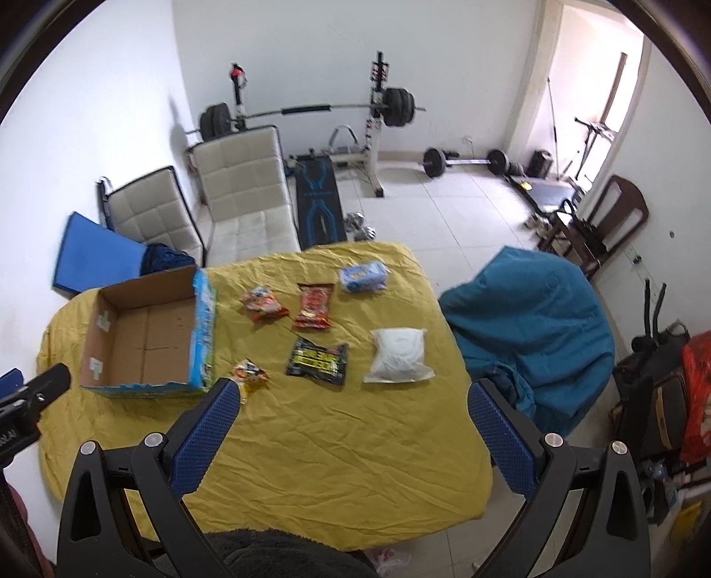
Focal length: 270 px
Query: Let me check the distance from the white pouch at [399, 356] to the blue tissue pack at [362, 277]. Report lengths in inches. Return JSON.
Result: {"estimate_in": 7.5}
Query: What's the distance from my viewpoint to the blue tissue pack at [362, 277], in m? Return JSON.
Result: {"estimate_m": 0.579}
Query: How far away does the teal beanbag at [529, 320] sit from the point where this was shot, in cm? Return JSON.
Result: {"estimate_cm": 58.5}
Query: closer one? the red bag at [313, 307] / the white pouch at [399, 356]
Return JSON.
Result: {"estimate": "white pouch"}
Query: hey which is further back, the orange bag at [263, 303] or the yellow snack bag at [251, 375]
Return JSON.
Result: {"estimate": "orange bag"}
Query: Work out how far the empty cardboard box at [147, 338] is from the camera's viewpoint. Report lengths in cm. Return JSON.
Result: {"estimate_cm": 51.0}
